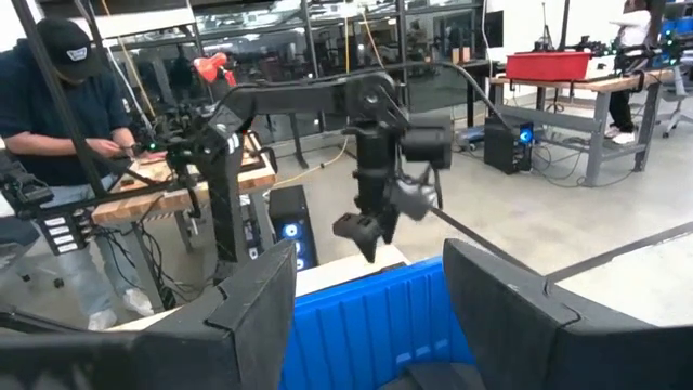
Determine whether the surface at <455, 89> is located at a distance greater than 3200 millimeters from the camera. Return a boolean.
true

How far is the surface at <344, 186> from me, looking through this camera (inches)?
~140.7 inches

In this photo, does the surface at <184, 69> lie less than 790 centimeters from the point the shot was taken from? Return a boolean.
true

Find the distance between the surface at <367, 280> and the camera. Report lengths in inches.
~18.9 inches

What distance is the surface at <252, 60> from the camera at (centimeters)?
~460.3 centimeters

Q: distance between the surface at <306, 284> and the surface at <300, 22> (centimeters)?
~449.2 centimeters

